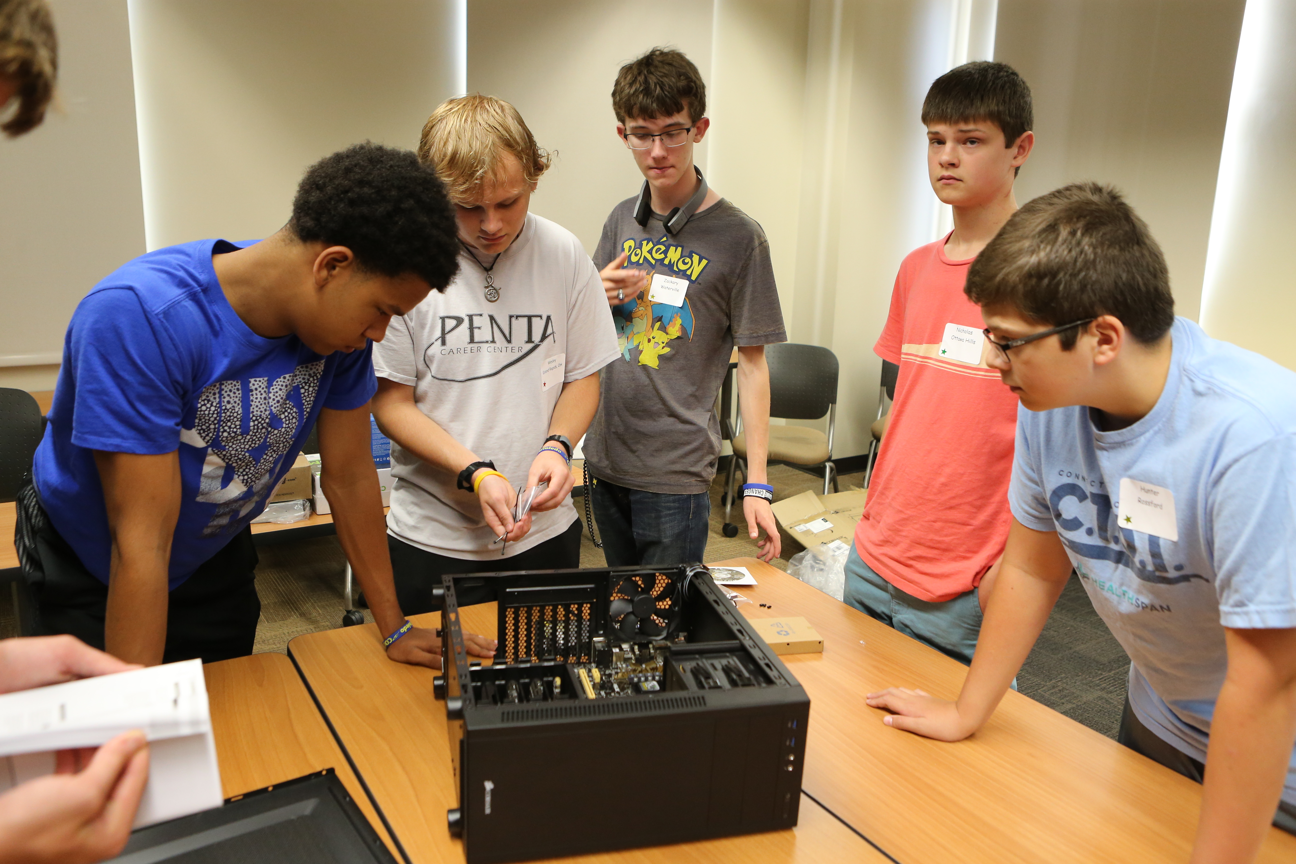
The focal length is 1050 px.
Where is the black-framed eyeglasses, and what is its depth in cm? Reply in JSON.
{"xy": [1030, 337], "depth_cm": 113.3}
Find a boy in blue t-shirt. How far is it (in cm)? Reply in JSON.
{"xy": [228, 416], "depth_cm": 126.9}
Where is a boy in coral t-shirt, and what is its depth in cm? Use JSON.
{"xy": [949, 384], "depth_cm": 161.7}
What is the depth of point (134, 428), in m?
1.17
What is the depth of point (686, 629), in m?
1.36
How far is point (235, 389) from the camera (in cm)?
126.4
